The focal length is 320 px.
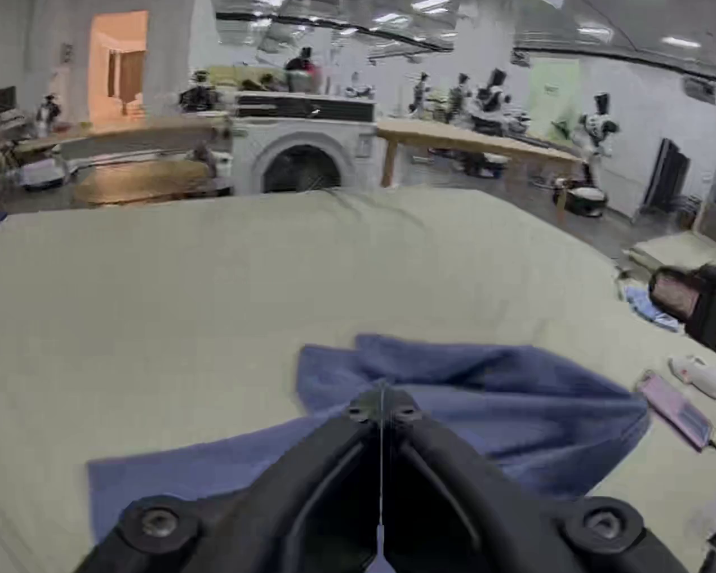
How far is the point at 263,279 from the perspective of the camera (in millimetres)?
479

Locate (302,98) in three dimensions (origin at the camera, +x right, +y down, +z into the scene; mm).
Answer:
(-225, -712, 1078)

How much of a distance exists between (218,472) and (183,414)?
73 mm

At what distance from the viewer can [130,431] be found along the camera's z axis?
242 mm

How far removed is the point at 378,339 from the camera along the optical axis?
15.46 inches

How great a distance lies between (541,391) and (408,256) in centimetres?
33.6

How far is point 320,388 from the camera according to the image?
12.99 inches

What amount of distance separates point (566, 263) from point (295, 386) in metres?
0.65

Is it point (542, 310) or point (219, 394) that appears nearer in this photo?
point (219, 394)

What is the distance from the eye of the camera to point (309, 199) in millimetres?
779

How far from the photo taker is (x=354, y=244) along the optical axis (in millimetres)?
599

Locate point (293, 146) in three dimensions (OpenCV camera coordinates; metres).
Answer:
(-0.269, -0.560, 1.196)

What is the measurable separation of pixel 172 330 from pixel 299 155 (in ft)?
3.47

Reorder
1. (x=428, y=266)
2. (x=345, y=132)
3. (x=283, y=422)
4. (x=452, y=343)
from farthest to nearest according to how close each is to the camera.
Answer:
(x=345, y=132)
(x=428, y=266)
(x=452, y=343)
(x=283, y=422)

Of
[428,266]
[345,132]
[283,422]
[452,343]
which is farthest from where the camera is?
[345,132]

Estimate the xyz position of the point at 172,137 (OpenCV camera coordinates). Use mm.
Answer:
(-813, -614, 1132)

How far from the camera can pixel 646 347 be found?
41.2cm

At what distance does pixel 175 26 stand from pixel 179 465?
6.41 m

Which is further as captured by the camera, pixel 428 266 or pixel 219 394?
pixel 428 266

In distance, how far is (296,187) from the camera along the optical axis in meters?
1.32

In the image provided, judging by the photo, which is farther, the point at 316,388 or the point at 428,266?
the point at 428,266

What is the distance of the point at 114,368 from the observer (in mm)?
294

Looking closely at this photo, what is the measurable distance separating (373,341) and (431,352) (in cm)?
7.1
